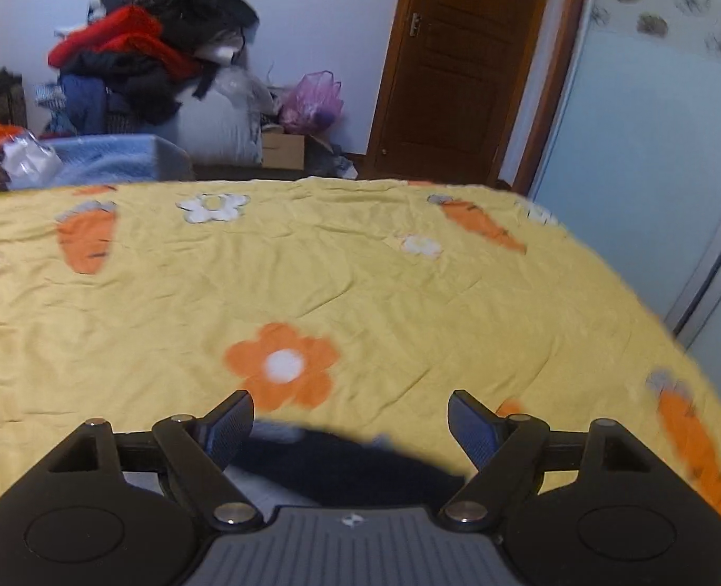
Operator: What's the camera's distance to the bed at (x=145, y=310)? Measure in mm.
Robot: 347
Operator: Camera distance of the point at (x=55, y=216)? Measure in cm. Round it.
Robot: 44
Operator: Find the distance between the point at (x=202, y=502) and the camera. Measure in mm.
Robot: 60
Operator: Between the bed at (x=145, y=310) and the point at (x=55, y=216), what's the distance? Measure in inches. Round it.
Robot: 11
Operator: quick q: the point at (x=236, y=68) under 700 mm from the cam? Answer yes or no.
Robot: no
